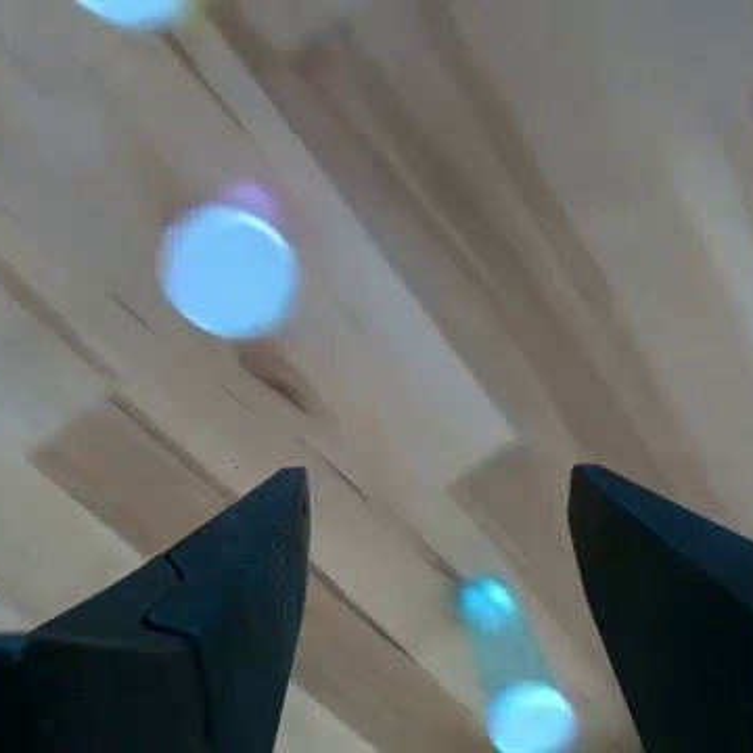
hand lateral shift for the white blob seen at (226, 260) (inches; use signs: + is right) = -2
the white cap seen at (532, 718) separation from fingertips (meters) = 0.14
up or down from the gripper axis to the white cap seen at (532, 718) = down
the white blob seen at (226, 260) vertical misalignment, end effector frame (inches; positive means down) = -1
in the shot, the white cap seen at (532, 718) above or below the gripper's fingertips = below
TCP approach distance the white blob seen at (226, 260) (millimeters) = 46
